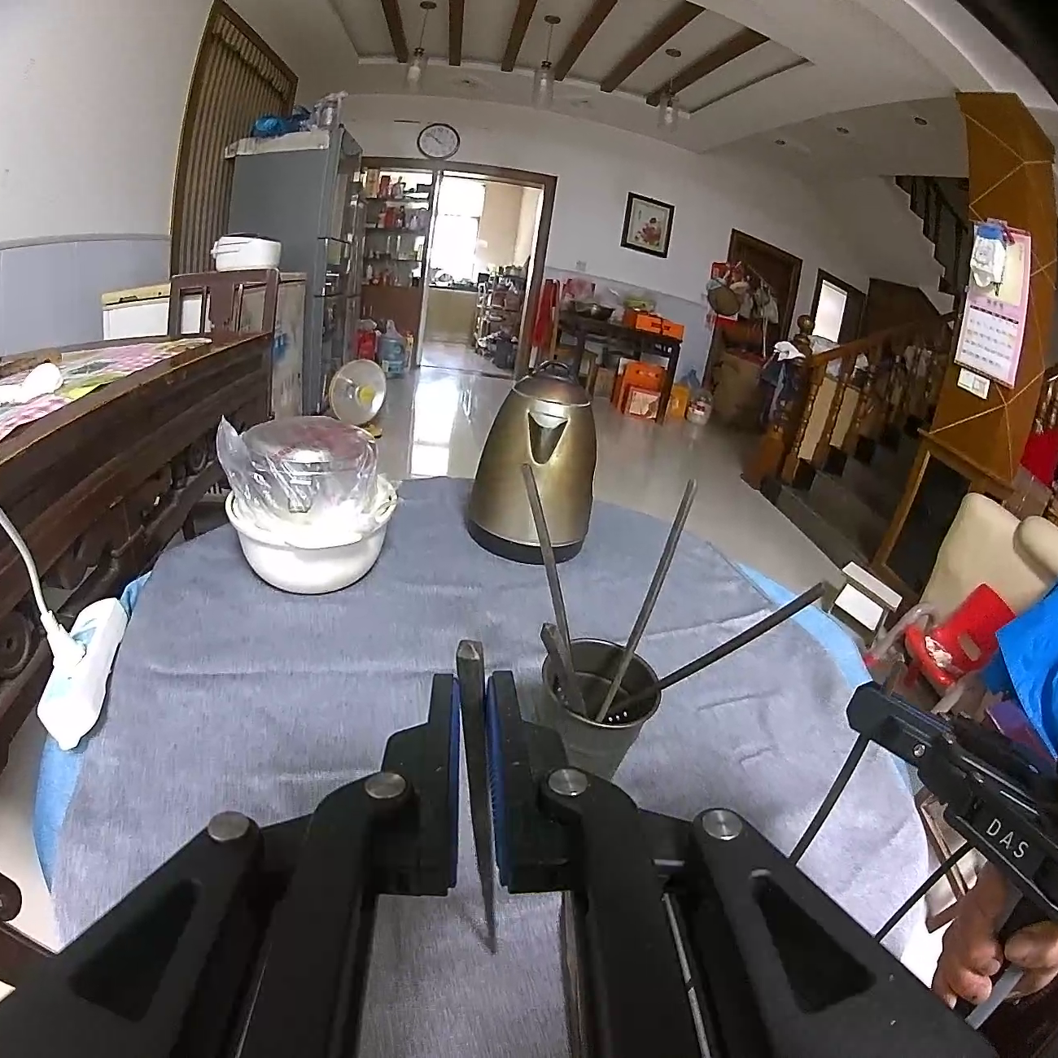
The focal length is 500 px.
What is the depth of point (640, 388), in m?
3.876
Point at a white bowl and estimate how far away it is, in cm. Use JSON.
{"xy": [303, 570], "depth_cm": 47.9}
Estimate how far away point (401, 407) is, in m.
3.240
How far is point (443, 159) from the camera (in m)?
3.408
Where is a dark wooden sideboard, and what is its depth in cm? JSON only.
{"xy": [78, 475], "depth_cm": 37.5}
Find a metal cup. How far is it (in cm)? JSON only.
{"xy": [597, 747], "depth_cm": 29.4}
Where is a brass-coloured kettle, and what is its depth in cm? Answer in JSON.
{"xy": [544, 424], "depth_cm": 53.6}
